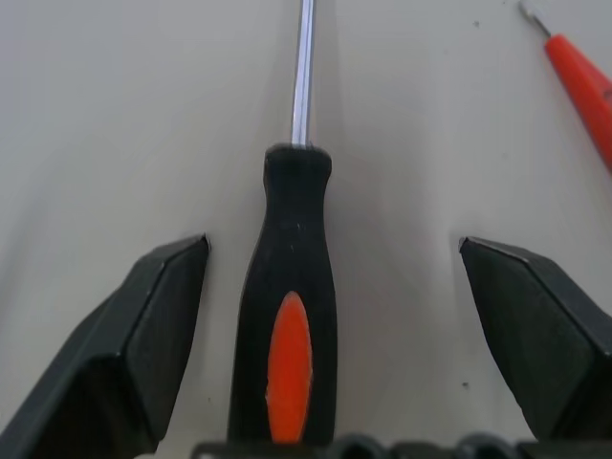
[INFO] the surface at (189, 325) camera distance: 8.9 centimeters
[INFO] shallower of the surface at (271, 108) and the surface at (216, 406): The surface at (216, 406)
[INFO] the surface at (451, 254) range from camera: 10.8 centimeters
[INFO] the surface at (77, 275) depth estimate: 9.9 centimeters
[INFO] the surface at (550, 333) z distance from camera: 6.5 centimeters
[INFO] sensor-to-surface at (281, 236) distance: 8.7 centimeters
